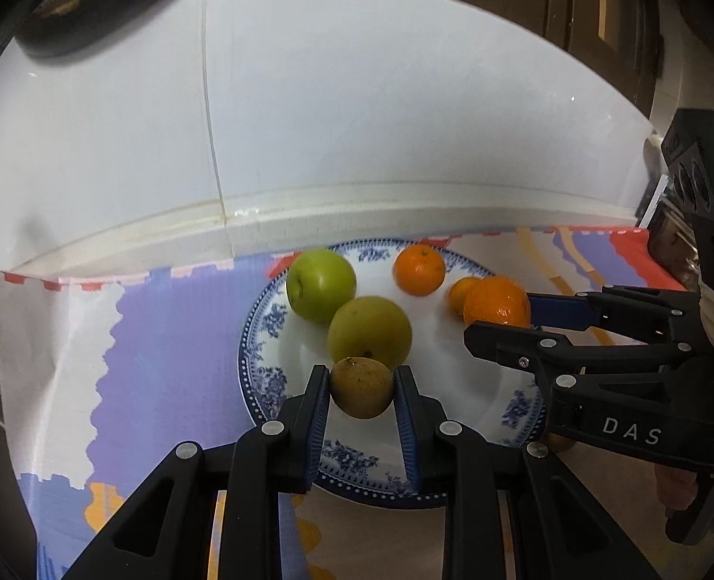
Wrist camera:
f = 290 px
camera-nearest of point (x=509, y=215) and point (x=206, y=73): point (x=206, y=73)
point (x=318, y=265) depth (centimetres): 18.2
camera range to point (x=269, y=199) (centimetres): 23.5
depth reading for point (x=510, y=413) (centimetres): 15.0
